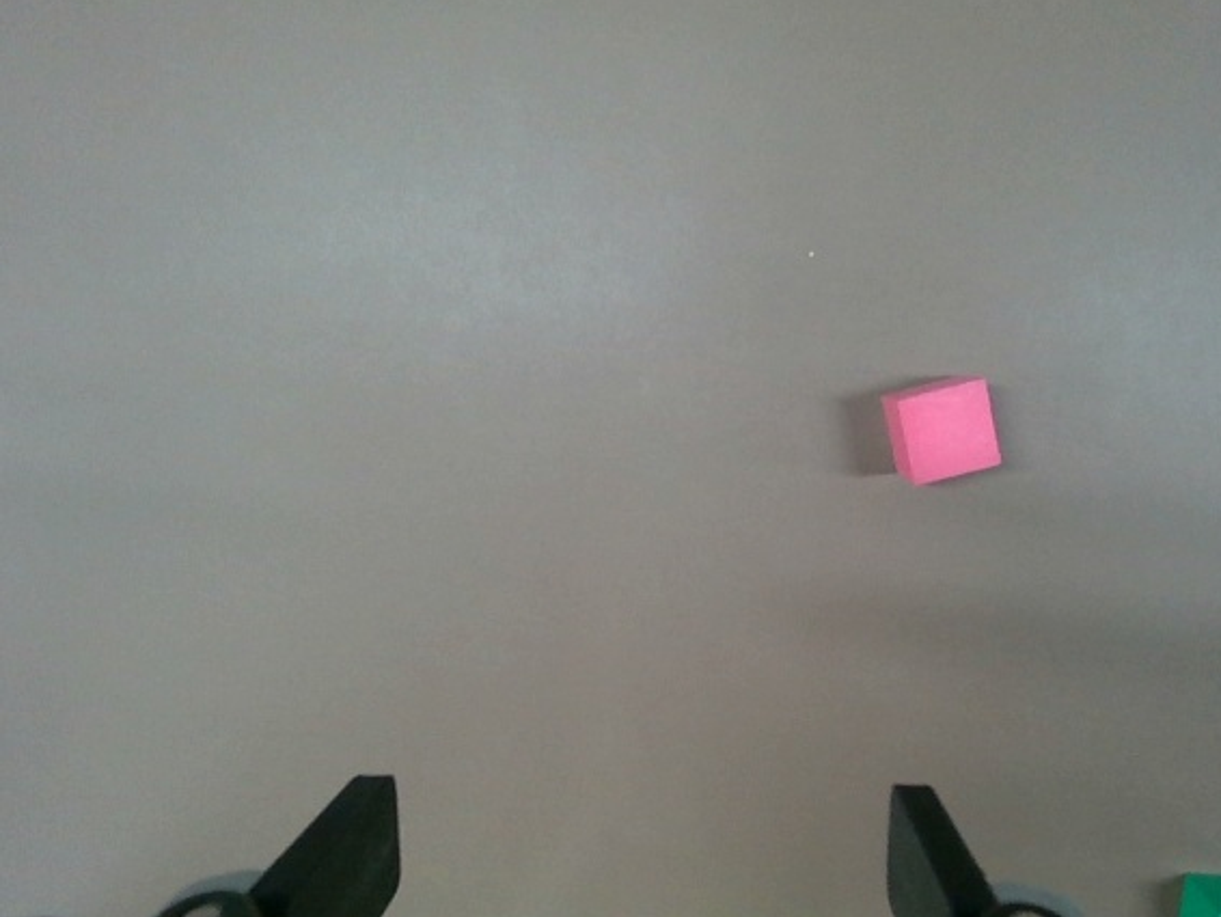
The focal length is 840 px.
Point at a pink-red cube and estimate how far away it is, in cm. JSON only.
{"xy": [941, 428], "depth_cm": 55.7}
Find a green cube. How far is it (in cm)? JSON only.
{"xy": [1219, 905], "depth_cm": 63.7}
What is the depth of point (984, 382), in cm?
55.1
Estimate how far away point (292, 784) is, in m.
0.702
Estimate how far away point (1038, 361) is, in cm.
60.1
